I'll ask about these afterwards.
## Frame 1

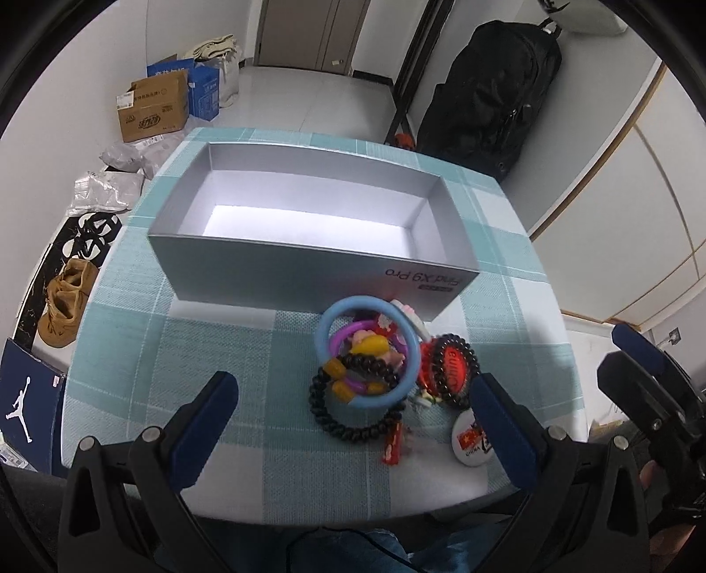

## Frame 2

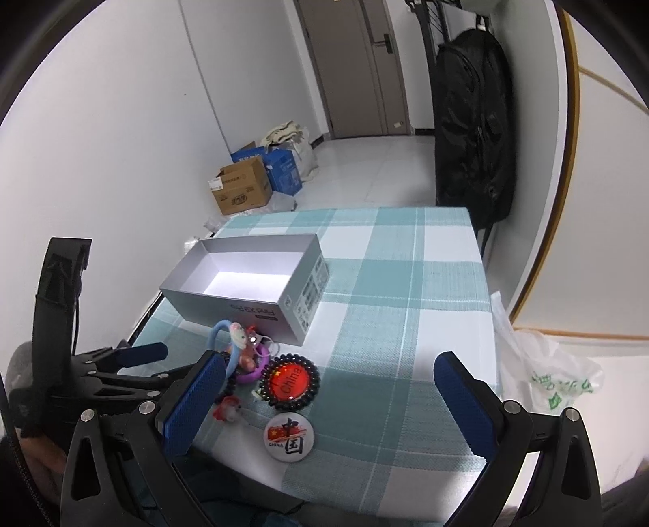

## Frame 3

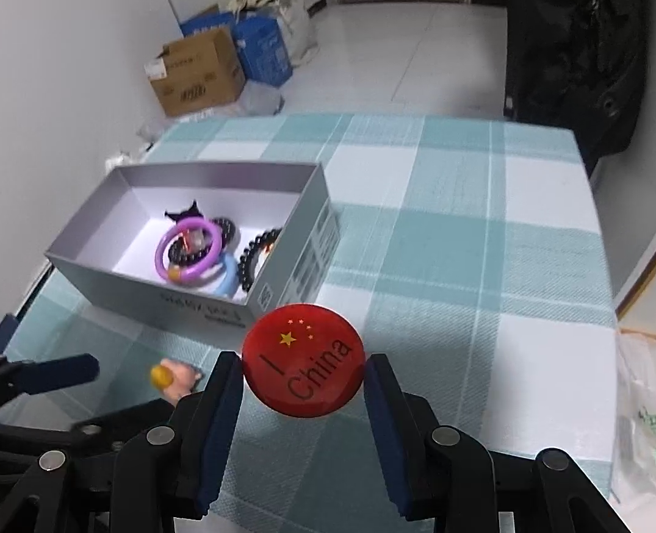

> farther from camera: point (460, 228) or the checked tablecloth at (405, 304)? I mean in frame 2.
point (460, 228)
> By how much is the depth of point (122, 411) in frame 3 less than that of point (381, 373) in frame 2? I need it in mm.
61 mm
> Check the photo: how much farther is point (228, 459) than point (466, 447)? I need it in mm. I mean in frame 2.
27 mm
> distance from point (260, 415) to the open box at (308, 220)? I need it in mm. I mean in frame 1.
153 mm
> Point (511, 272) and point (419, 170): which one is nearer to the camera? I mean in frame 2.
point (511, 272)
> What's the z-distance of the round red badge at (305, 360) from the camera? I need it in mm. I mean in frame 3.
121 mm
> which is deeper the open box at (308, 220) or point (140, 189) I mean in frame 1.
point (140, 189)
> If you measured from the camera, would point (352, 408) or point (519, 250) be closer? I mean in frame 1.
point (352, 408)
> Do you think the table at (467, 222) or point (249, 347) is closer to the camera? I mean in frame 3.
point (249, 347)
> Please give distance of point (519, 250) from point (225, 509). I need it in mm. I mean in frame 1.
359 mm
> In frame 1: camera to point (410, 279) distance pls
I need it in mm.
145 mm
